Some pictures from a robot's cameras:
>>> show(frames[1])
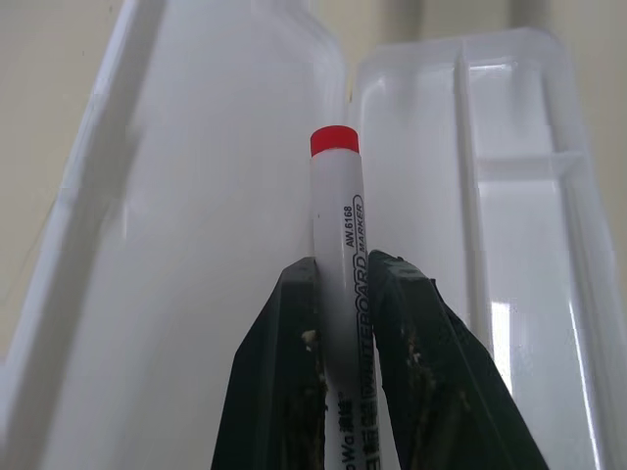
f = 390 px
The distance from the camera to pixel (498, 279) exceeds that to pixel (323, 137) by 4 cm.
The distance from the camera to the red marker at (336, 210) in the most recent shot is 10 cm.
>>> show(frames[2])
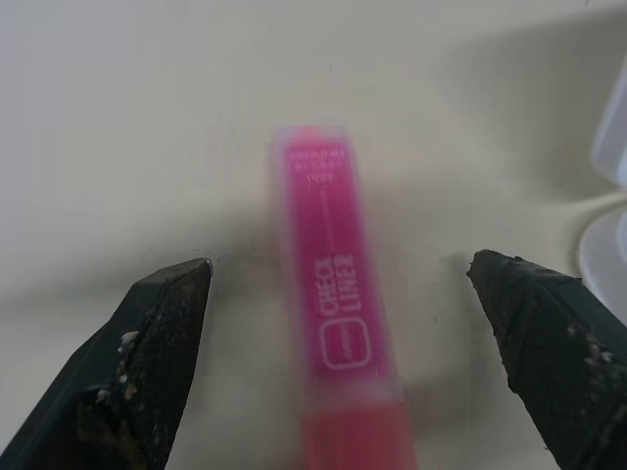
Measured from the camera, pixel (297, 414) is 9 cm away.
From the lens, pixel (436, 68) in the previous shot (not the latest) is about 18 cm away.
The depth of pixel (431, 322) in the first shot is 7 cm.
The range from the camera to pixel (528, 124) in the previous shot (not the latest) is 16 cm.
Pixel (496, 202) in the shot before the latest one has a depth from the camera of 15 cm.
